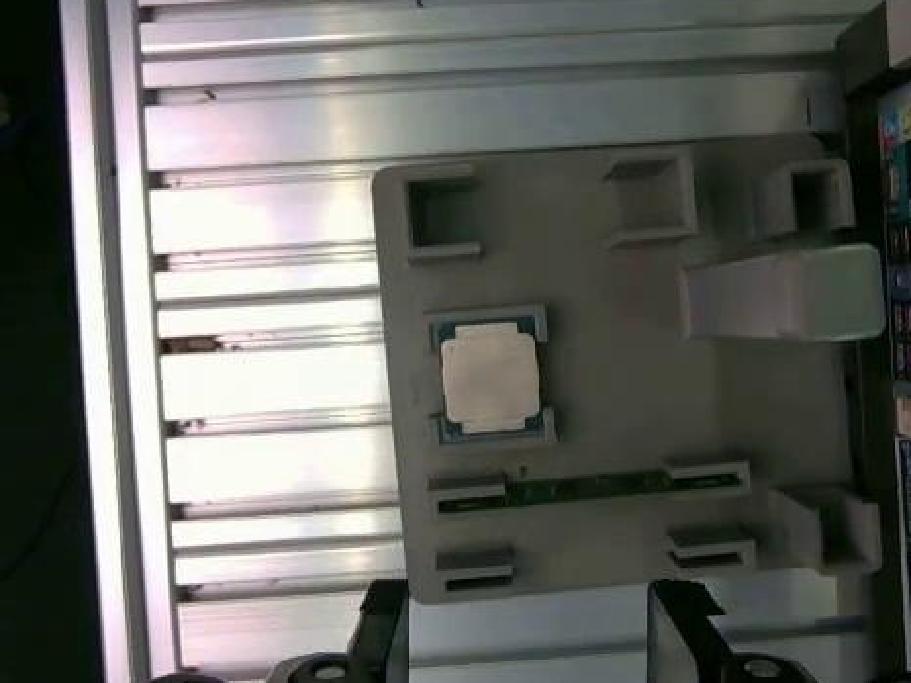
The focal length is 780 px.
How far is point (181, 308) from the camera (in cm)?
37.0
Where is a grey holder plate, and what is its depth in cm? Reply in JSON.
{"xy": [645, 417], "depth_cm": 36.9}
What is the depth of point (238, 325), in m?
0.371
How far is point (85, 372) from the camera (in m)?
0.366
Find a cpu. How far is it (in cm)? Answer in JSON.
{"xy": [490, 376], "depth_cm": 35.2}
